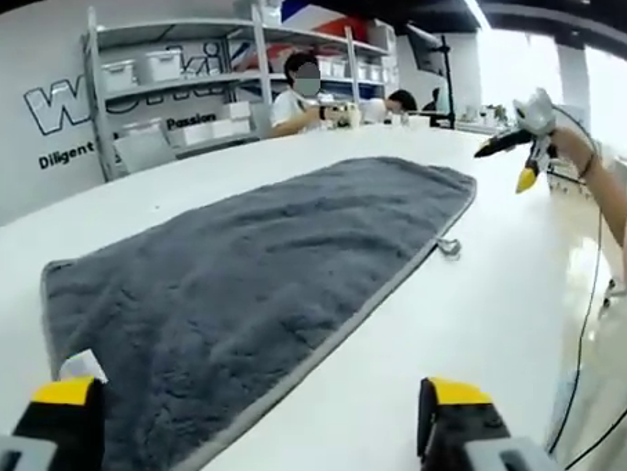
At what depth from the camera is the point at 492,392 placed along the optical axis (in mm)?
131

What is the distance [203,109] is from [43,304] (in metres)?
2.727

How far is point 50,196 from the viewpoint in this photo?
5.339ft

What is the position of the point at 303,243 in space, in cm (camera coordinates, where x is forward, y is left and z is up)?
(30.4, 1.1, -0.9)

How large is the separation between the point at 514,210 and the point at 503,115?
422.8 cm

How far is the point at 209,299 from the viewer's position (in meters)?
0.219

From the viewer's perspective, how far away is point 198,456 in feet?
0.348

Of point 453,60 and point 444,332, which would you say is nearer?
point 444,332

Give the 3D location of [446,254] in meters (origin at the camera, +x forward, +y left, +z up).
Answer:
(0.282, -0.140, -0.018)

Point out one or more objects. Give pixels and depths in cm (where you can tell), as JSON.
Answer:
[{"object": "white label", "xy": [76, 366]}, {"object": "white table", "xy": [392, 373], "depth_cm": 15.7}, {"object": "dark grey towel", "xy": [256, 263], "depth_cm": 27.0}]

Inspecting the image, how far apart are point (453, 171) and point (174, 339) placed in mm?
607

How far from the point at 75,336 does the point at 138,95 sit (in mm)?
2568

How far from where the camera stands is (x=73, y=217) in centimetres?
54.0

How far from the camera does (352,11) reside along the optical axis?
3.879 meters

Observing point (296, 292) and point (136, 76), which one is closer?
point (296, 292)

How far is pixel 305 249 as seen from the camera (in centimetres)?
29.3

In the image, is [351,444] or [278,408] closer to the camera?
[351,444]

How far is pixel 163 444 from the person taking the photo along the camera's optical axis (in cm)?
10.7
